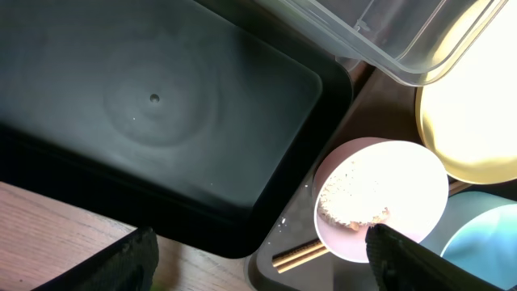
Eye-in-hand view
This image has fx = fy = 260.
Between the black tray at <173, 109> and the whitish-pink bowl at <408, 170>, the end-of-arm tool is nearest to the black tray.
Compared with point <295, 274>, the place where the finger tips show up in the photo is higher.
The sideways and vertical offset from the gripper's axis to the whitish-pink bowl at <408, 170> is 13.9 cm to the right and 5.6 cm down.
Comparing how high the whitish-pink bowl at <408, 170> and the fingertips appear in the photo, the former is higher.
